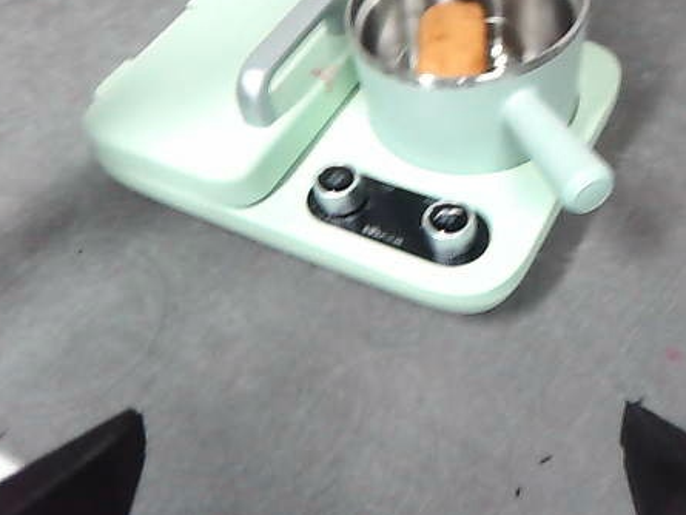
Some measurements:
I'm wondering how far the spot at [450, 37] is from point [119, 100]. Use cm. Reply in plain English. The direct distance between point [119, 100] and the spot at [450, 37] works out to 26.1 cm.
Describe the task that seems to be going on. Putting an item into or taking it out of a pot
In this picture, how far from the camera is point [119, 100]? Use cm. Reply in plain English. The camera is separated from point [119, 100] by 54.3 cm.
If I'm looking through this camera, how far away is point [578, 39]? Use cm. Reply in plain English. The camera is separated from point [578, 39] by 42.5 cm.
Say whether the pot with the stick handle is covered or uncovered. The pot is uncovered.
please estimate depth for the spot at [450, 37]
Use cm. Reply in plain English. The camera depth at the spot at [450, 37] is 43.7 cm.
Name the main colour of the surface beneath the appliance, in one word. Grey
